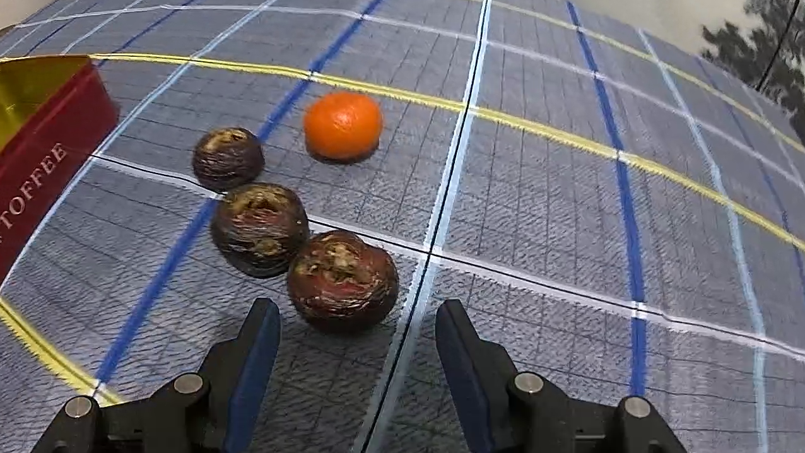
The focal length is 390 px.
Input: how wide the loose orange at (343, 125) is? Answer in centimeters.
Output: 3.9 centimeters
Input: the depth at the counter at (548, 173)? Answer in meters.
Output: 0.193 meters
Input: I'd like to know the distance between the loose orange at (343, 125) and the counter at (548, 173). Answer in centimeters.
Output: 11.4 centimeters
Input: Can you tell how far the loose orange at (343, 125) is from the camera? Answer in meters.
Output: 0.177 meters
